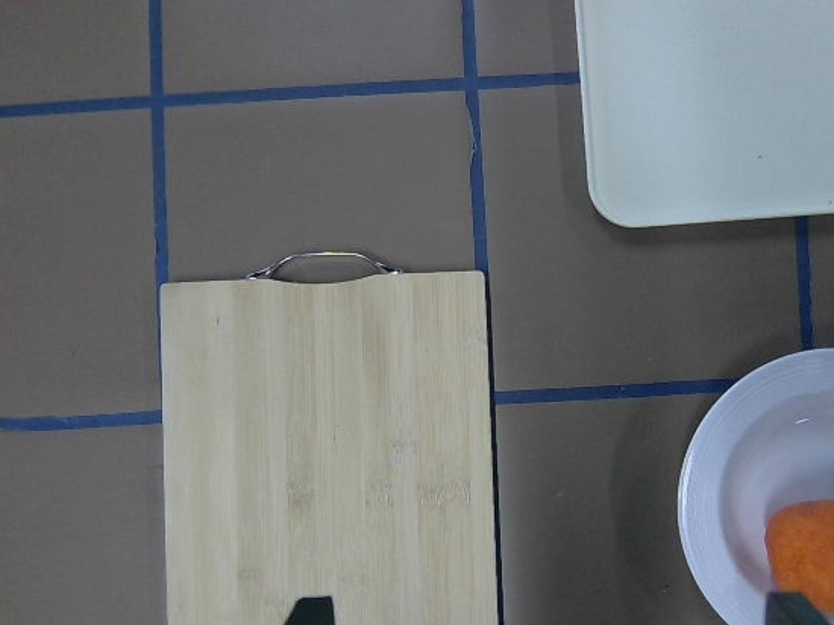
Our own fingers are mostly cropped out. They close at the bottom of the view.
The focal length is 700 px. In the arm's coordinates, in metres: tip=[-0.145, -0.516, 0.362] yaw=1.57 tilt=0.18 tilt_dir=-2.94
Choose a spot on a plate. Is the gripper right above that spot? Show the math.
Plate: at (789, 436)
Going straight down, the gripper lands at: (521, 470)
Gap right in the picture ≈ 0.198 m
Gap up in the picture ≈ 0.023 m
Picture right, in the arm's axes = (cos(yaw), sin(yaw)) = (cos(1.57), sin(1.57)) = (0.001, 1.000)
Picture up, in the arm's axes = (-sin(yaw), cos(yaw)) = (-1.000, 0.001)
Move = gap right × picture right + gap up × picture up = 0.198 × (0.001, 1.000) + 0.023 × (-1.000, 0.001) = (-0.023, 0.198) m
New position = tip + move = (-0.145, -0.516) + (-0.023, 0.198) = (-0.168, -0.318) m
Distance to move = √((-0.023)² + 0.198²) = 0.199 m
Lined up (within 0.02 m)? 0.199 ≥ 0.02, so no
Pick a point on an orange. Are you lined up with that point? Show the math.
Orange: at (819, 542)
Going straight down, the gripper lands at: (521, 470)
Gap right in the picture ≈ 0.198 m
Gap up in the picture ≈ -0.046 m
Picture right, in the arm's axes = (cos(yaw), sin(yaw)) = (cos(1.57), sin(1.57)) = (0.001, 1.000)
Picture up, in the arm's axes = (-sin(yaw), cos(yaw)) = (-1.000, 0.001)
Move = gap right × picture right + gap up × picture up = 0.198 × (0.001, 1.000) + (-0.046) × (-1.000, 0.001) = (0.046, 0.198) m
New position = tip + move = (-0.145, -0.516) + (0.046, 0.198) = (-0.099, -0.318) m
Distance to move = √(0.046² + 0.198²) = 0.203 m
Lined up (within 0.02 m)? 0.203 ≥ 0.02, so no
